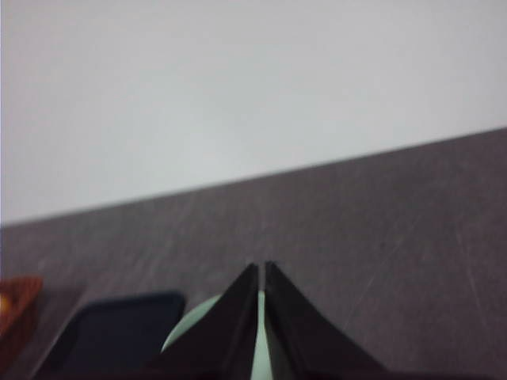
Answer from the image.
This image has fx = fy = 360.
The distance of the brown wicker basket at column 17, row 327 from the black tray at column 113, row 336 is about 0.128 metres.
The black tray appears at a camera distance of 0.455 metres.
